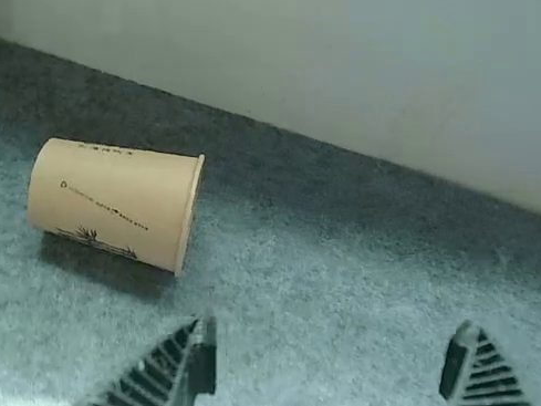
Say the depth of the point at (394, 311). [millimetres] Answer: 362 mm.
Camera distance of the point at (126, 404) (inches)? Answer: 3.5 in.
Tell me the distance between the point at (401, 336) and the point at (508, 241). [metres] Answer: 0.164 m.
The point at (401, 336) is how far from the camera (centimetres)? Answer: 35.1 cm.
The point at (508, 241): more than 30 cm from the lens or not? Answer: Yes.
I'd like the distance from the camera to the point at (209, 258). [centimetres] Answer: 33.3 cm.
